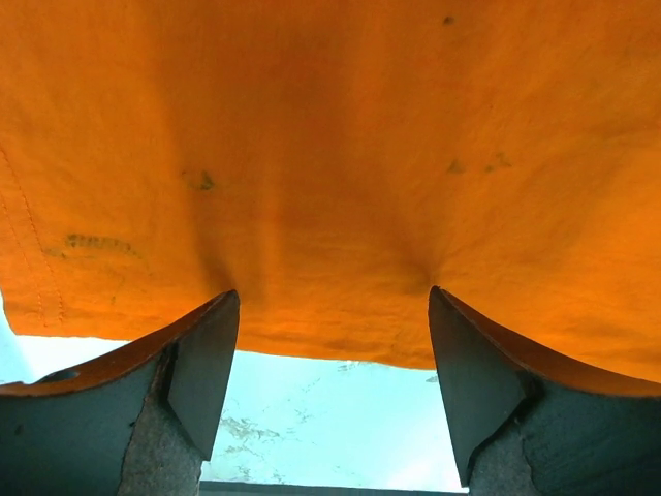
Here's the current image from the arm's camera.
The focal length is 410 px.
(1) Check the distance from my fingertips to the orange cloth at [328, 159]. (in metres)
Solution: Approx. 0.05 m.
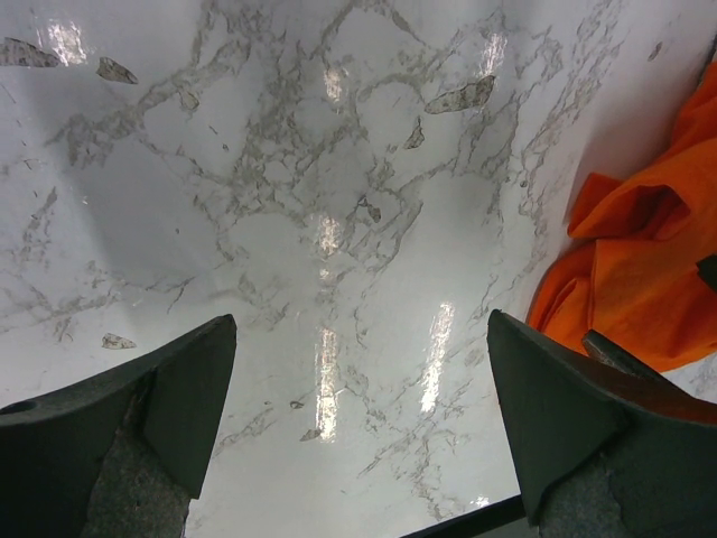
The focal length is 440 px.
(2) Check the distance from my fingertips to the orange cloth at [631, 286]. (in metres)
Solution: Approx. 0.14 m.
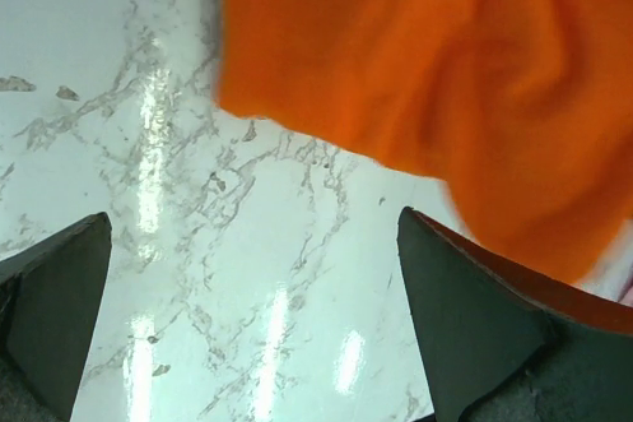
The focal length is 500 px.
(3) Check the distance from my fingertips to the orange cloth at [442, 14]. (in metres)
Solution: Approx. 0.18 m.
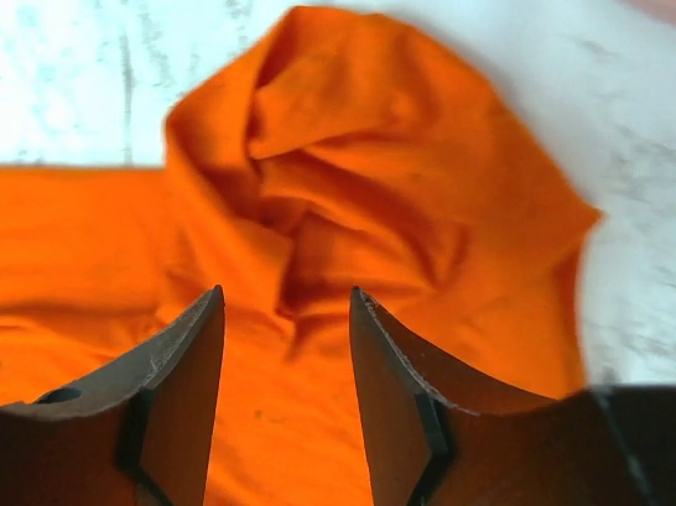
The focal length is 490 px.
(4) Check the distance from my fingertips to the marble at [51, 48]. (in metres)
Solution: Approx. 0.23 m.
